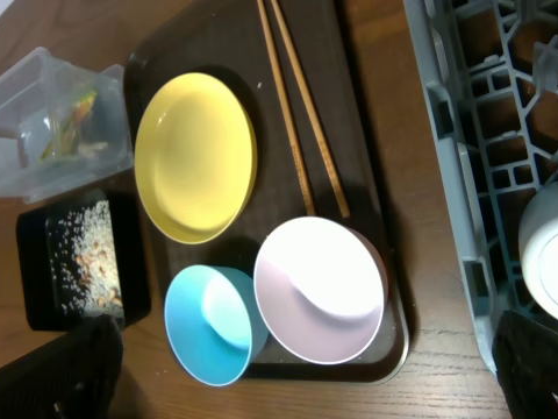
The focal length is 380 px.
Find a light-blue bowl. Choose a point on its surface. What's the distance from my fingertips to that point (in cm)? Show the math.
Where the fingertips would meet: pixel (299, 346), depth ≈ 9.5 cm
Light-blue bowl: pixel (216, 329), depth ≈ 42.4 cm
Ahead = object depth − fingertip depth = 42.4 − 9.5 = 32.9 cm
Right of the fingertips ≈ -9.3 cm
Down from the fingertips ≈ 10.2 cm
Distance = √(ahead² + right² + down²) = √(32.9² + (-9.3)² + 10.2²) = 35.7 cm
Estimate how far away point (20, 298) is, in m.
0.693
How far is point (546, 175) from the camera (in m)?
0.247
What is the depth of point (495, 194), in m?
0.263
